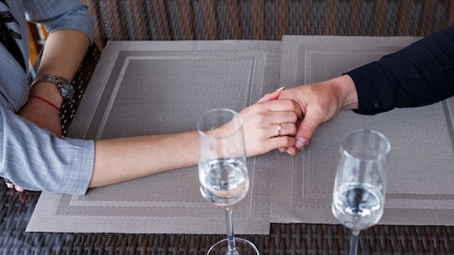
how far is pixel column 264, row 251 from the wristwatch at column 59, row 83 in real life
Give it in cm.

45.2

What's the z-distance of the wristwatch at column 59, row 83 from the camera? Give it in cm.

125.2

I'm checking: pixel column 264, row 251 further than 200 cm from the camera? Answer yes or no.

no

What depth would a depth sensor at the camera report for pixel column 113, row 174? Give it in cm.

109.9

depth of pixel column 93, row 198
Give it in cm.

109.3

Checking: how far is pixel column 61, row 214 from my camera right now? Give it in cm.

107.3

